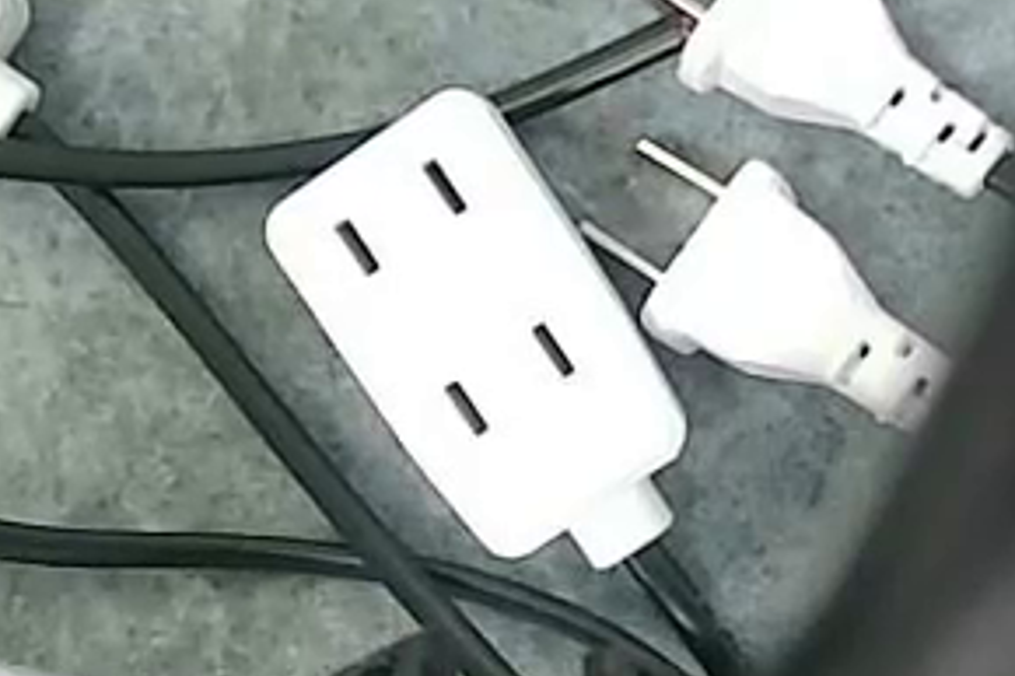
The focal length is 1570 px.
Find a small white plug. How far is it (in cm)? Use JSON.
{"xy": [761, 292], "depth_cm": 18.2}
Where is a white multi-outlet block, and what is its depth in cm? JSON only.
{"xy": [435, 257], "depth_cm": 17.8}
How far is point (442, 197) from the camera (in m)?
0.177
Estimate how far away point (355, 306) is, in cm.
17.9
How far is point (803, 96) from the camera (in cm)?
18.6
